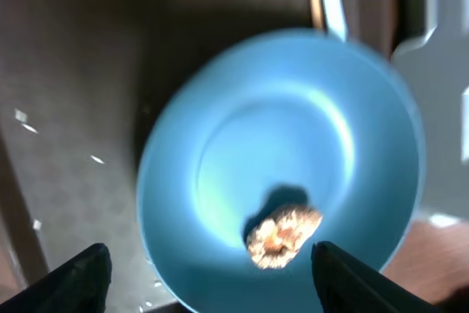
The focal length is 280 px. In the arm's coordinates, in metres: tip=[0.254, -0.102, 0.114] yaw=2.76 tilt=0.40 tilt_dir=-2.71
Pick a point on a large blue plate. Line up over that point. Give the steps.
Large blue plate: at (280, 165)
Where the gripper would land: (169, 184)
Gap right in the picture: about 0.093 m
Gap up in the picture: about 0.004 m
Picture right, in the arm's axes = (cos(yaw), sin(yaw)) = (cos(2.76), sin(2.76)) = (-0.928, 0.372)
Picture up, in the arm's axes = (-sin(yaw), cos(yaw)) = (-0.372, -0.928)
Move = gap right * picture right + gap up * picture up = 0.093 * (-0.928, 0.372) + 0.004 * (-0.372, -0.928) = (-0.088, 0.031) m
Goal = tip + move = (0.254, -0.102) + (-0.088, 0.031) = (0.166, -0.071) m
Length of the move = sqrt((-0.088)^2 + 0.031^2) = 0.093 m
Lined up before the move (within 0.02 m)? 0.093 >= 0.02, so no
